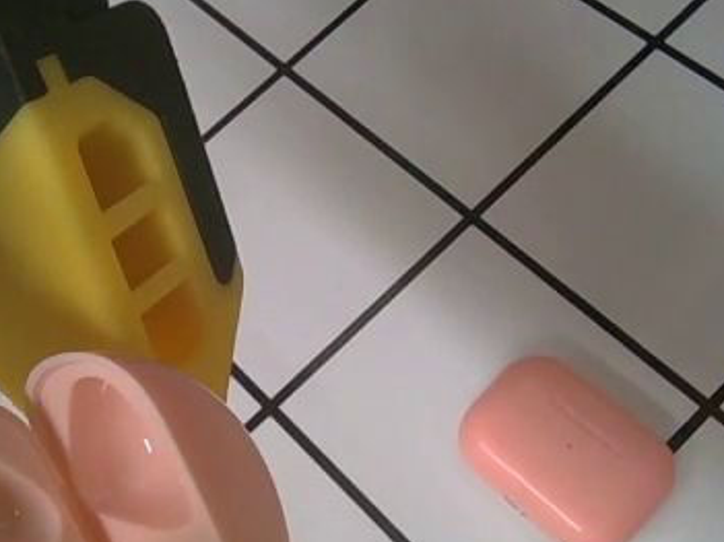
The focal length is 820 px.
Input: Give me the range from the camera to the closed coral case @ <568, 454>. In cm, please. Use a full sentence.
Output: The camera sees the closed coral case @ <568, 454> at a depth of 24.1cm.
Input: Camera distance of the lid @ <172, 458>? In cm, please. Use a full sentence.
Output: The depth of the lid @ <172, 458> is 8.3cm.
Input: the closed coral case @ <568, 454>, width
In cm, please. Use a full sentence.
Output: The estimated width of the closed coral case @ <568, 454> is 5.9cm.
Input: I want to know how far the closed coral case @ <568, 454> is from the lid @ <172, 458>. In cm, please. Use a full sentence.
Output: The direct distance between the closed coral case @ <568, 454> and the lid @ <172, 458> works out to 19.0cm.
